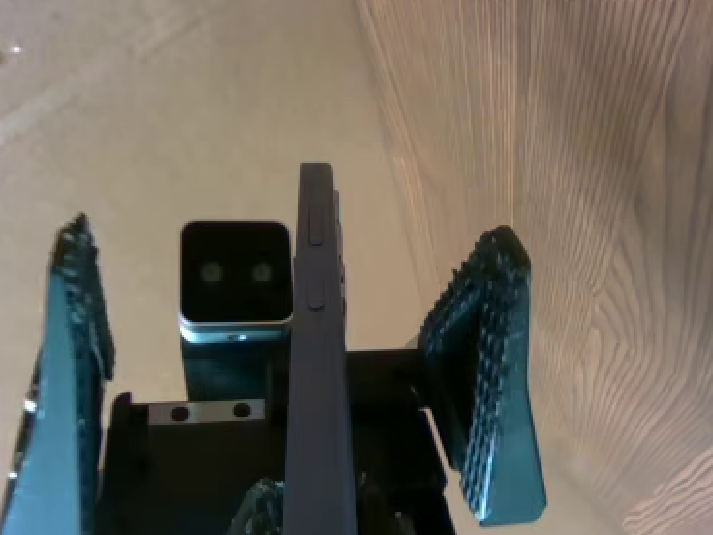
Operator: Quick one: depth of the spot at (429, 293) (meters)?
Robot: 0.862
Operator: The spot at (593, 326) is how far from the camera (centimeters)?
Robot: 52.2
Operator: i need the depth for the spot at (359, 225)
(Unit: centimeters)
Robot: 69.2
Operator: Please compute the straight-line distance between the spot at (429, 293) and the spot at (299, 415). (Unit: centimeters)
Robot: 78.0
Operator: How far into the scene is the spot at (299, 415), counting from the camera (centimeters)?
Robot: 9.0
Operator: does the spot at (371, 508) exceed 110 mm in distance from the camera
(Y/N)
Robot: N.
